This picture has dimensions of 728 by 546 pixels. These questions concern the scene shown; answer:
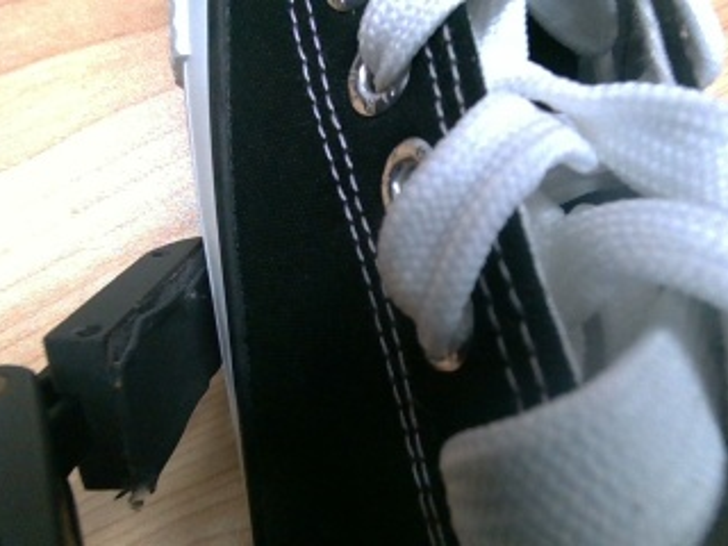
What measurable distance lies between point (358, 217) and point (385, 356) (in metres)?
0.019

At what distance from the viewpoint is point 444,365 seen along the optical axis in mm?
60

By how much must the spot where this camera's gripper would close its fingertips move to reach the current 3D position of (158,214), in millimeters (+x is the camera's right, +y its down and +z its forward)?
(-55, -8, 4)

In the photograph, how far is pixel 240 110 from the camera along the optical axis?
0.073 m

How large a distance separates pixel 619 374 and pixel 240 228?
0.179 ft

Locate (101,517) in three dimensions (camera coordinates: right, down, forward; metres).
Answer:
(-0.056, 0.052, 0.107)

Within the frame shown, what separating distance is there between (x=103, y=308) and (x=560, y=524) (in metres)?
0.066

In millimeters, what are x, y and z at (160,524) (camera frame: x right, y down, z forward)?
(-44, 55, 109)

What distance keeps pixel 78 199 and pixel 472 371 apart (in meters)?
0.094

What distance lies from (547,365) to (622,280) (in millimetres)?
12

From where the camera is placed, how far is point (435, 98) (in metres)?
0.061

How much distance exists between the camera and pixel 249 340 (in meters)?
0.076

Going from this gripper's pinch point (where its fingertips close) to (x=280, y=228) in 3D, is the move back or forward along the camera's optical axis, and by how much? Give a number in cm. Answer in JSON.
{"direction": "back", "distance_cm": 3.4}

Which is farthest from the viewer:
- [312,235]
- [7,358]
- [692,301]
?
[7,358]

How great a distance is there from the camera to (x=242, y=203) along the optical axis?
0.075 m

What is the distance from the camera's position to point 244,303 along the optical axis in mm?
76

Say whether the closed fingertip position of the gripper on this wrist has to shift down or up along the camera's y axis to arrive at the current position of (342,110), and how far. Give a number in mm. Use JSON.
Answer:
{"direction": "up", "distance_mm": 18}

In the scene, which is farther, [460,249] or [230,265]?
[230,265]

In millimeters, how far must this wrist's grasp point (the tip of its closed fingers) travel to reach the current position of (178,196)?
53

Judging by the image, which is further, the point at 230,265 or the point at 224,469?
the point at 224,469

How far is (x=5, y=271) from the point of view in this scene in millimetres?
106

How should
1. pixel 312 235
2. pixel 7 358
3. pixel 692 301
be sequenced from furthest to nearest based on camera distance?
pixel 7 358
pixel 312 235
pixel 692 301

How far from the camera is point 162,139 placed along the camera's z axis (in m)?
0.112

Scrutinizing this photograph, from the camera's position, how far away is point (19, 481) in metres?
0.053

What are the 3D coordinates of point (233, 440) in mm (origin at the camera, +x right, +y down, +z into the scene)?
(-29, 38, 112)

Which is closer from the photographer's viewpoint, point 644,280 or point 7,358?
point 644,280

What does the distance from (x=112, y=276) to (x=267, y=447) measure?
2.25 inches
